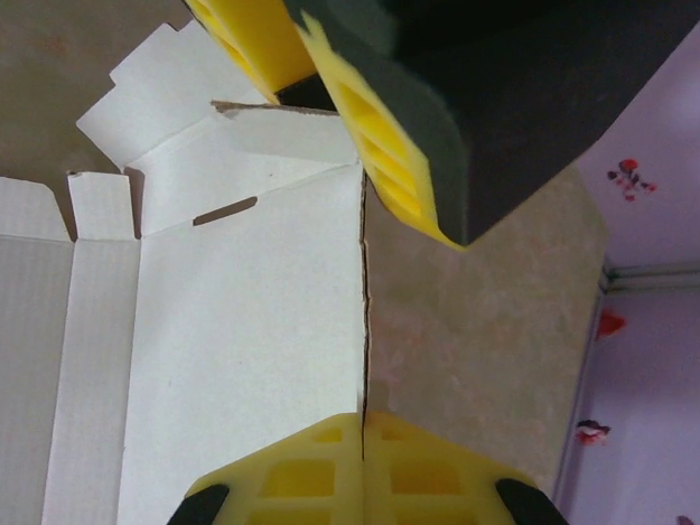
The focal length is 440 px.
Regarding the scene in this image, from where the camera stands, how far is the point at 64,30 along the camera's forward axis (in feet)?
0.679

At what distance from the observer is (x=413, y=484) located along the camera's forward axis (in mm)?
72

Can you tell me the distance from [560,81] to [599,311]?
698 mm

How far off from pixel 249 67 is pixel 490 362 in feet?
1.228

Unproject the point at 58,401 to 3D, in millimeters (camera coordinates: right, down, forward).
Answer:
(-115, 55, 170)

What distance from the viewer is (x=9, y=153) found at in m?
0.189

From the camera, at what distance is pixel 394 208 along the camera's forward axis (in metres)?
0.087

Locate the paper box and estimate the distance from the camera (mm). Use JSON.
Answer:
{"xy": [239, 330], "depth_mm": 145}

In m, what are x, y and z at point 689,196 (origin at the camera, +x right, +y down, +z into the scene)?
(0.423, -0.082, 0.534)

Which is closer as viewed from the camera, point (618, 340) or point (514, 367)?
point (514, 367)

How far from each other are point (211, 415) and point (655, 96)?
546 mm

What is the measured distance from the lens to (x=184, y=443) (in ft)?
0.497

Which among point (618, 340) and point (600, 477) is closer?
point (600, 477)

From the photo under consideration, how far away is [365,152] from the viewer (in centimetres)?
6.8

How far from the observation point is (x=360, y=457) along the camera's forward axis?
7.1 centimetres

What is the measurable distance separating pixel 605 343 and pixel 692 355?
108mm

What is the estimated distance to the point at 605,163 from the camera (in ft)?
1.812

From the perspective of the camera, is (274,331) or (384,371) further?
(384,371)
